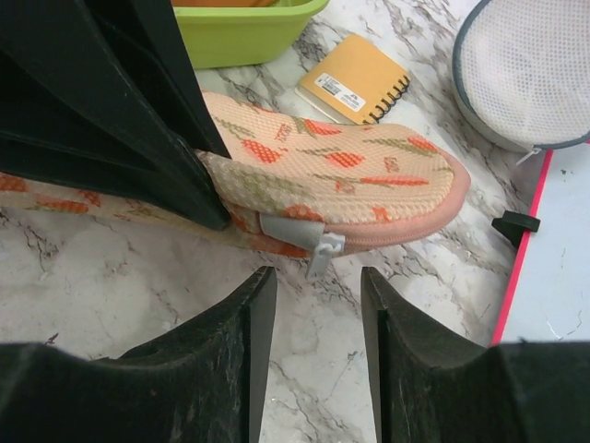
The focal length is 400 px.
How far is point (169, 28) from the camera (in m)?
0.112
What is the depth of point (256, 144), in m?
0.210
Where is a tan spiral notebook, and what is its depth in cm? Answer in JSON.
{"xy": [356, 83], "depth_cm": 39.3}
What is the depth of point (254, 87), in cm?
36.5
